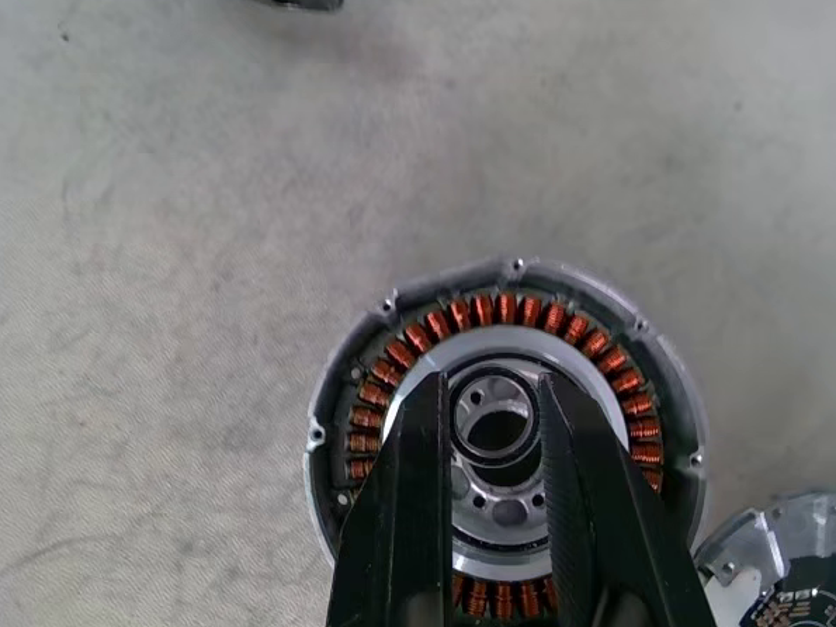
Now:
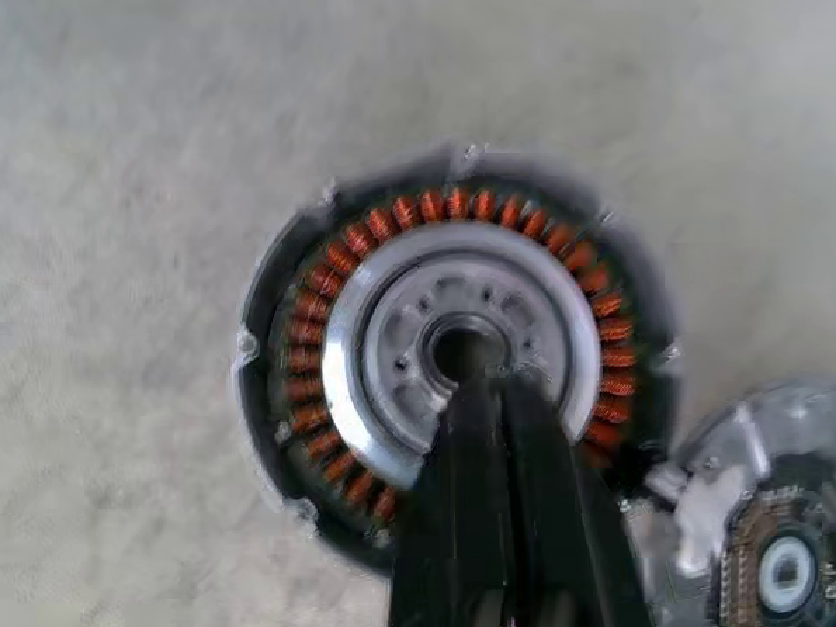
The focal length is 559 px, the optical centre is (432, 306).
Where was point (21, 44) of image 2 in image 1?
[136, 143]
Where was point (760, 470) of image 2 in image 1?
[779, 572]
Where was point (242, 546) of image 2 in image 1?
[302, 597]
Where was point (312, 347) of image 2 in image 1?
[372, 434]
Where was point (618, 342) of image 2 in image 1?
[647, 444]
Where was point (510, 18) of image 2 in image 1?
[564, 118]
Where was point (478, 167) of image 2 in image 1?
[525, 277]
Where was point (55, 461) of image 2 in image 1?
[150, 511]
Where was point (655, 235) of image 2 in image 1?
[692, 329]
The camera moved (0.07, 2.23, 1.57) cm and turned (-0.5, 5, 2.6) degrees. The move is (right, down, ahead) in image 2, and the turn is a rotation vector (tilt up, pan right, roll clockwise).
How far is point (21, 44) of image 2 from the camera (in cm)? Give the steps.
In image 1: (136, 143)
Lens distortion: small
With the camera's turn undone = (136, 143) rotated by (0.5, -5, -2.6) degrees = (62, 144)
Shift in y = 144 - 44 = 100 px
Pixels from centre = 144 - 306 = -162 px
Depth = (focal length × move down - pixels from centre × move ahead) / shift = (559 × 2.23 - (-162) × 1.57) / 100 = (1246.57 - (-254.34)) / 100 = 1500.91 / 100 = 15.0 cm
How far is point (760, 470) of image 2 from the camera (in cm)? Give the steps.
In image 1: (779, 572)
Lens distortion: small
With the camera's turn undone = (779, 572) rotated by (0.5, -5, -2.6) degrees = (724, 539)
Shift in y = 539 - 470 = 69 px
Pixels from centre = 539 - 306 = 233 px
Depth = (focal length × move down - pixels from centre × move ahead) / shift = (559 × 2.23 - 233 × 1.57) / 69 = (1246.57 - 365.81) / 69 = 880.76 / 69 = 12.8 cm
